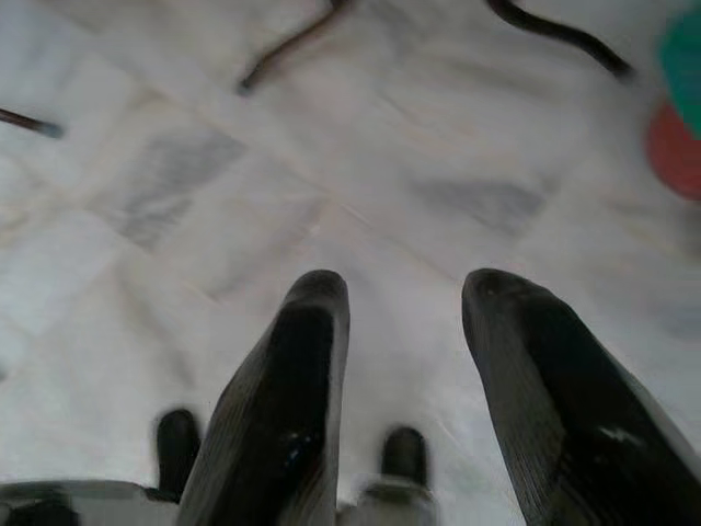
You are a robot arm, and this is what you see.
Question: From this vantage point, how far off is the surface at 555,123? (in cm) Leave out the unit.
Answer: 77

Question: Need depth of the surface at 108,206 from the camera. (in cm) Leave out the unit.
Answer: 81

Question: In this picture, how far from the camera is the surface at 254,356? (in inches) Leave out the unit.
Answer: 3

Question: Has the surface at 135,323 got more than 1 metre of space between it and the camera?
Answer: no

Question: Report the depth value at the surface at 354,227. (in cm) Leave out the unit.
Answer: 72

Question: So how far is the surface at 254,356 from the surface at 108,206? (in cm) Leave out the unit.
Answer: 86

